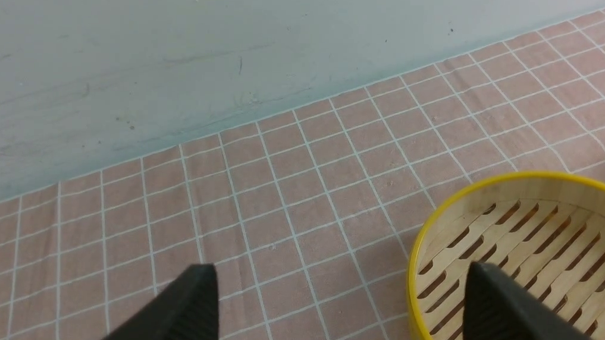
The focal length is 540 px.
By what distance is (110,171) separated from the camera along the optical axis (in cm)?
66.8

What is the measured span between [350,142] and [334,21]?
0.141 metres

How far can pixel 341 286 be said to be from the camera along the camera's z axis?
0.512 meters

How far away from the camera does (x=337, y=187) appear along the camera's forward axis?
23.35 inches

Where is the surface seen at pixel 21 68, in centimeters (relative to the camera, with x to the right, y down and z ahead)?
(-27.2, -9.9, 53.3)

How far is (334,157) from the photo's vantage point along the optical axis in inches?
24.54

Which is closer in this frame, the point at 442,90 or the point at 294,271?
the point at 294,271

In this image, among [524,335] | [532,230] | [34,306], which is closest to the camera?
[524,335]

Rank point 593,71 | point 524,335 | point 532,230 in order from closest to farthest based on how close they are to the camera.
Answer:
point 524,335 → point 532,230 → point 593,71

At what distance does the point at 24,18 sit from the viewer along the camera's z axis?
1.631ft

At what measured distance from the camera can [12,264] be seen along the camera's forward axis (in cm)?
59.7

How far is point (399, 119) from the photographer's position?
2.124ft

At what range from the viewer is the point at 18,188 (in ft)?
2.095

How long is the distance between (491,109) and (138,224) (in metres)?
0.429

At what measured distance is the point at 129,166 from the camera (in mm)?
667

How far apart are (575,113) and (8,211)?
669mm

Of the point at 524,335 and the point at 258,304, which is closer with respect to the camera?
the point at 524,335

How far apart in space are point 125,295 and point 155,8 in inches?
11.24

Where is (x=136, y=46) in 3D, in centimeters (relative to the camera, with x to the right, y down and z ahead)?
(-16.9, -12.7, 55.4)

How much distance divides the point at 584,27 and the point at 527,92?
15.6 centimetres

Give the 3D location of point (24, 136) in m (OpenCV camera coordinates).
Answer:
(-0.297, -0.036, 0.591)

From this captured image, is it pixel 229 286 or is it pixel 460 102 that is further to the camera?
pixel 460 102
